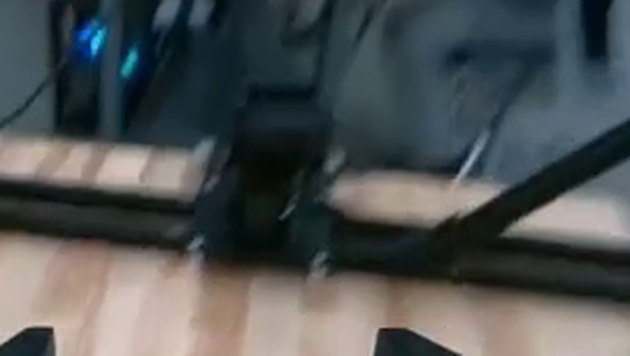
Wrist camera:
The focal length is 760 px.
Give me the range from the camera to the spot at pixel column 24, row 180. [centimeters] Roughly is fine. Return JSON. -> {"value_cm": 72}
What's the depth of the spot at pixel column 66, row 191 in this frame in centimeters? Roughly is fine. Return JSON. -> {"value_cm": 72}
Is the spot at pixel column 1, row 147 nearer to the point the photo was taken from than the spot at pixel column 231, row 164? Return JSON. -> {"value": false}
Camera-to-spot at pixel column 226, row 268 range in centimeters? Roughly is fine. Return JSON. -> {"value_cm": 66}
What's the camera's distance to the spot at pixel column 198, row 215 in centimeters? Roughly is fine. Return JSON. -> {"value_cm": 69}
